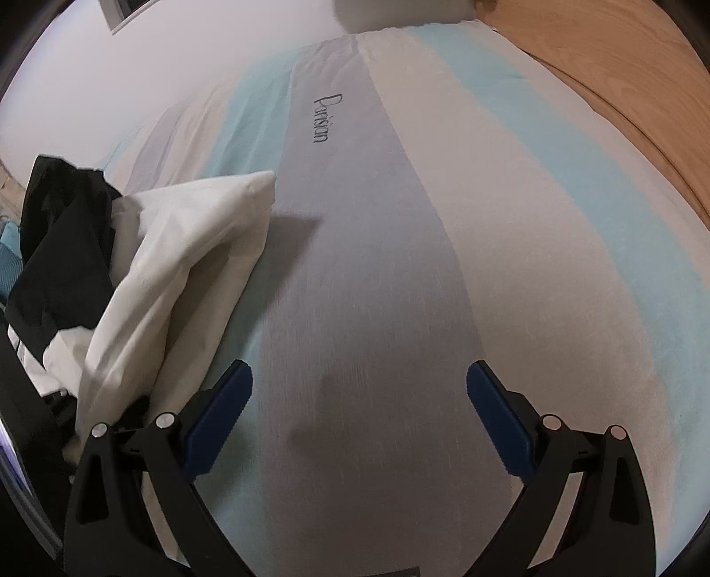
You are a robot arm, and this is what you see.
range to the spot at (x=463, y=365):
154mm
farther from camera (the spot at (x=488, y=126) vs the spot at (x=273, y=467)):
the spot at (x=488, y=126)
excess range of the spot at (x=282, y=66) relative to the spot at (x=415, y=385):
278mm
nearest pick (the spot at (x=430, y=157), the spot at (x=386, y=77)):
the spot at (x=430, y=157)
